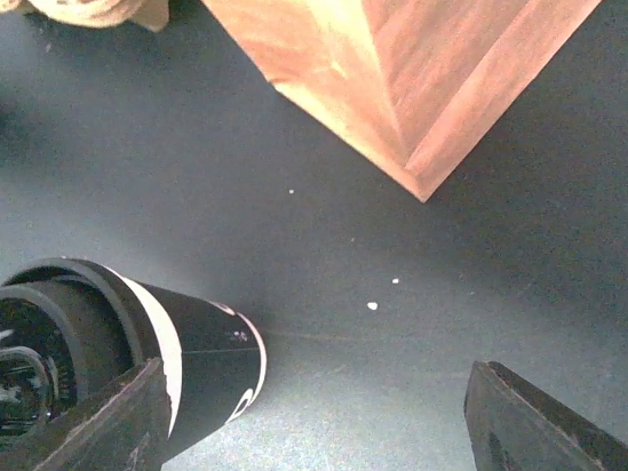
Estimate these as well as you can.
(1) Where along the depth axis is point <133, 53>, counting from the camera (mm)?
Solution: around 323 mm
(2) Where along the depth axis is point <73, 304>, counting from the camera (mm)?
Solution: around 138 mm
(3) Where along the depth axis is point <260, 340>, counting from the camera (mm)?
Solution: around 244 mm
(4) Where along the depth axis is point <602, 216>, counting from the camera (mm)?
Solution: around 205 mm
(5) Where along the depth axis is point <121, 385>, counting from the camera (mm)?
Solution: around 81 mm
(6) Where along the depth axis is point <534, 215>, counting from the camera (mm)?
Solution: around 214 mm
